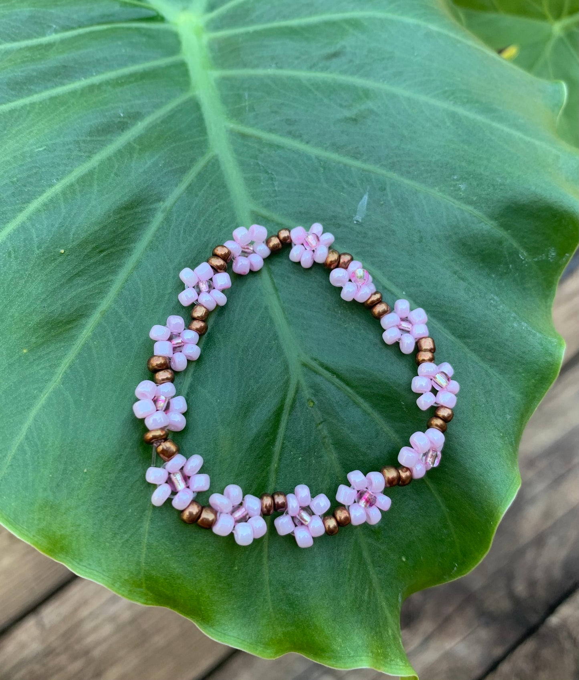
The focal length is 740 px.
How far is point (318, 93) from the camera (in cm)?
16.8
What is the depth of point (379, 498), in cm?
15.5
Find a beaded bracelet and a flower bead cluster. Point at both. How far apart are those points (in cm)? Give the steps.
Beaded bracelet: pixel (301, 500), depth: about 15.3 cm
Flower bead cluster: pixel (178, 481), depth: about 15.0 cm
Difference across the image: about 2.5 cm
Depth difference = 15.3 - 15.0 = 0.3 cm
Straight-line distance = sqrt(difference across the image^2 + depth difference^2) = sqrt(2.5^2 + 0.3^2) = 2.5 cm
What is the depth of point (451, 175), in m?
0.166
